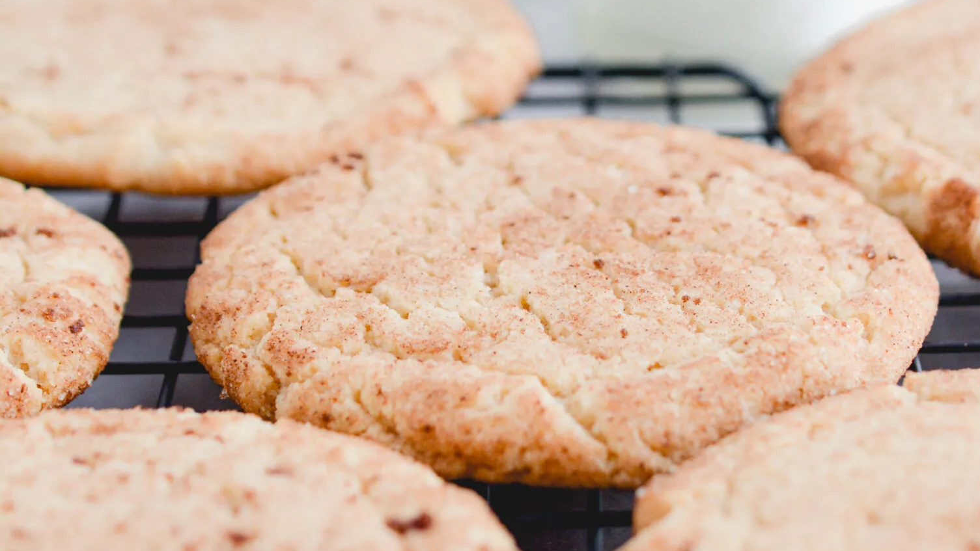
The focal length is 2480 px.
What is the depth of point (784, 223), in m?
0.294
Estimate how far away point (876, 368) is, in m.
0.269
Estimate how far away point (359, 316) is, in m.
0.275
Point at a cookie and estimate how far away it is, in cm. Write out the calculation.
Position in the image: (553, 293)
Edge pixels: (187, 307), (934, 287)
Span in the image = √((934 − 187)² + (307 − 287)²) = 747 px
Physical span ≈ 8.4 cm
Distance from the camera = focal length × physical span / span in the image = 2480 × 8.4 / 747 = 27.9 cm
